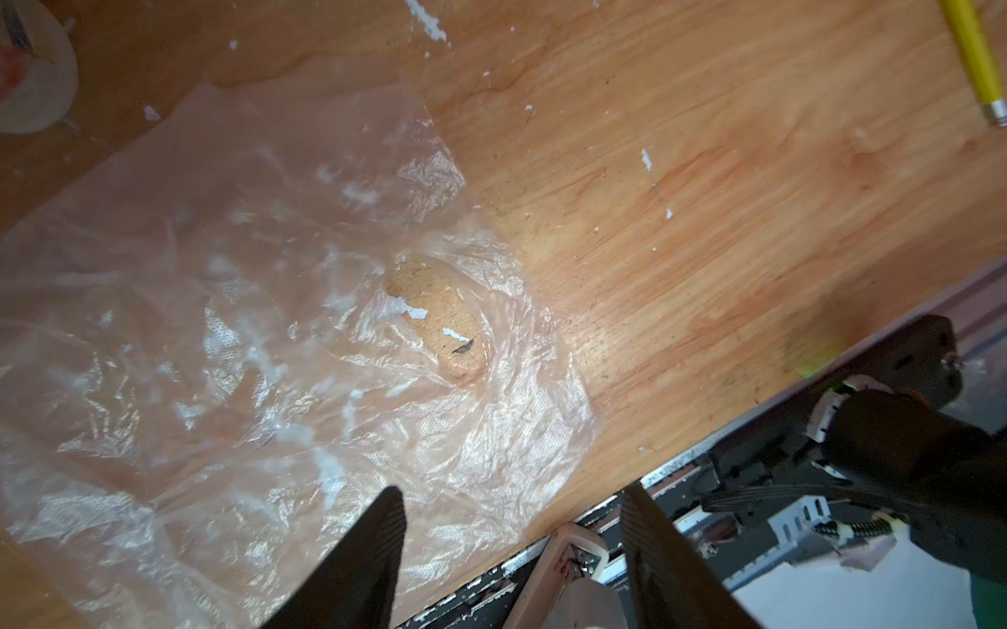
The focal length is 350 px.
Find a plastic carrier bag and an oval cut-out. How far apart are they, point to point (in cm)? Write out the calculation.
Plastic carrier bag: pixel (246, 327), depth ~ 19.2 cm
Oval cut-out: pixel (435, 322), depth ~ 20.8 cm
Gap across the image ~ 10.0 cm
Depth gap = 20.8 - 19.2 = 1.6 cm
Straight-line distance = sqrt(gap across the image**2 + depth gap**2) = sqrt(10.0**2 + 1.6**2) = 10.1 cm
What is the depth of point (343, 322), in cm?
20.0
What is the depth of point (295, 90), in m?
0.18
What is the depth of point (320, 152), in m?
0.18
